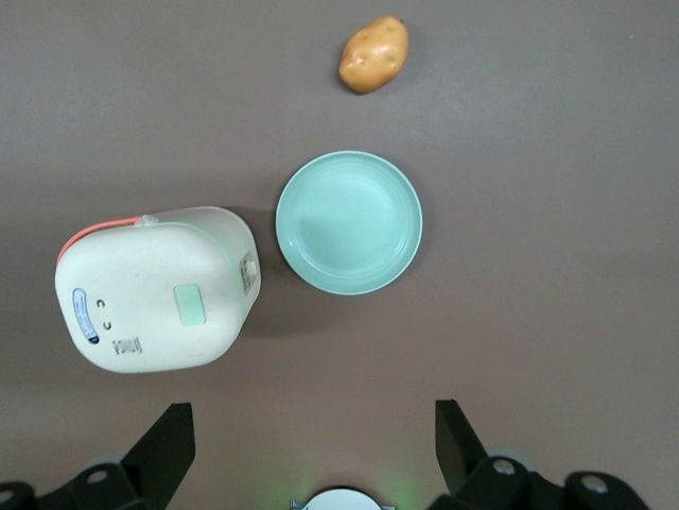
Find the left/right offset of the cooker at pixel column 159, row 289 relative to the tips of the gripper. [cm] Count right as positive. -18.0
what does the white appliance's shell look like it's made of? smooth plastic
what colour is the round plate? light turquoise
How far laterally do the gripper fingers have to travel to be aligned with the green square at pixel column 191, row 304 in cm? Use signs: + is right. -14.9
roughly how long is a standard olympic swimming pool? an olympic swimming pool is 50 metres long.
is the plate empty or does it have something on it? it's empty
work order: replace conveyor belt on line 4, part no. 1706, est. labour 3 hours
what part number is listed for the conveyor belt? the part number listed is 1706.
